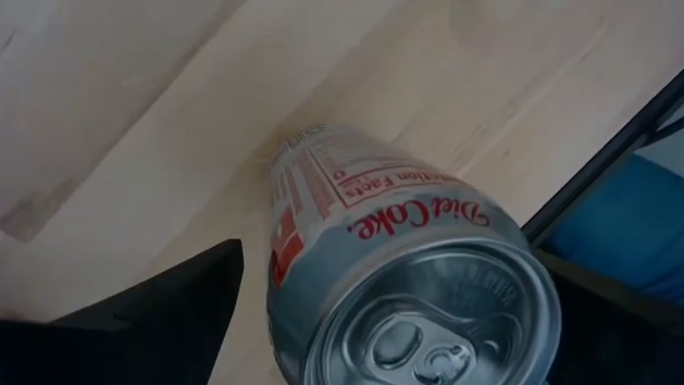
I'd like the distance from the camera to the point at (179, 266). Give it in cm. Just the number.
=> 8.3
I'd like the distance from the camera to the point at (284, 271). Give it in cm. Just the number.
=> 7.5
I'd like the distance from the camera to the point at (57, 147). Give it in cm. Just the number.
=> 15.4
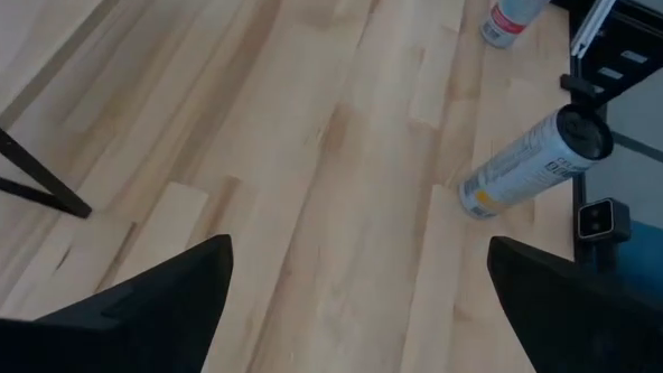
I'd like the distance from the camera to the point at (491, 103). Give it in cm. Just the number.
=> 50.8
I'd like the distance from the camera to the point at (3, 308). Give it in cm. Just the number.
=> 29.5
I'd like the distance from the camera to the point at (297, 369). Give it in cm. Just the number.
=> 32.5
